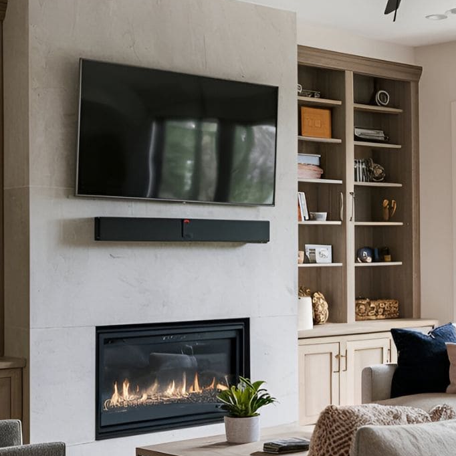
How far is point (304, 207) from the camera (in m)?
6.965
